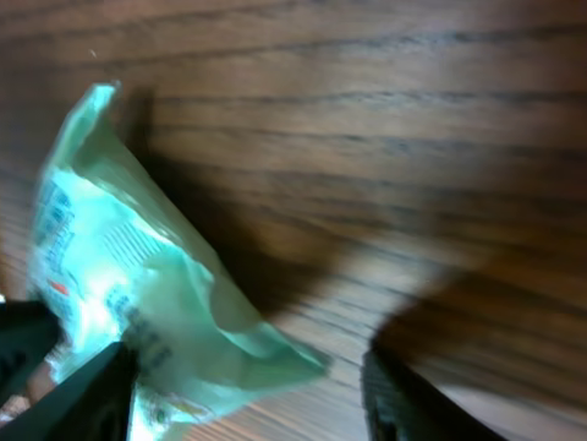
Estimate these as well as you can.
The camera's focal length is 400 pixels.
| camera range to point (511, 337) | 82 millimeters |
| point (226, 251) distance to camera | 103 millimeters |
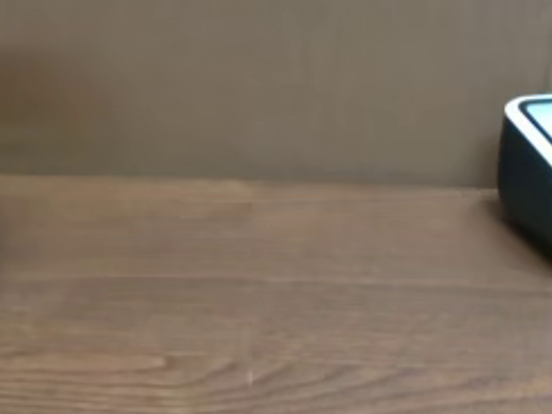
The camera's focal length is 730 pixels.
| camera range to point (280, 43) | 590 millimeters |
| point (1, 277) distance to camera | 474 millimeters |
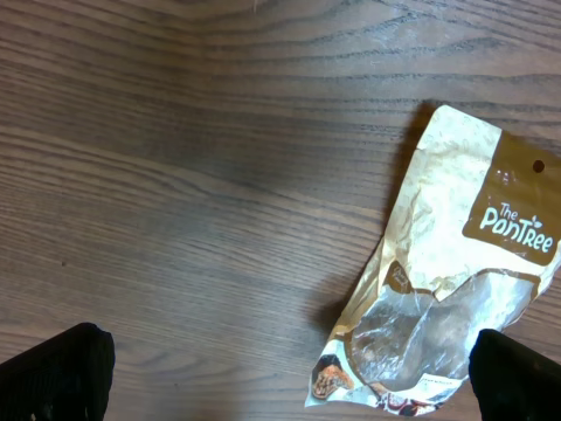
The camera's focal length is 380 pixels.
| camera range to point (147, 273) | 286 millimeters |
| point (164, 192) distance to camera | 260 millimeters |
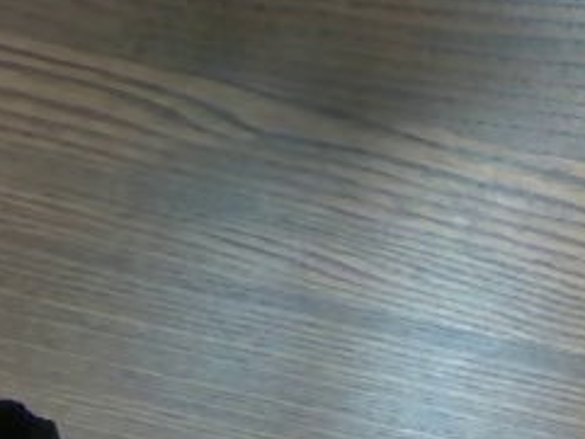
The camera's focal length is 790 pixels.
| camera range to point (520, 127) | 244 millimeters |
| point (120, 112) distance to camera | 267 millimeters |
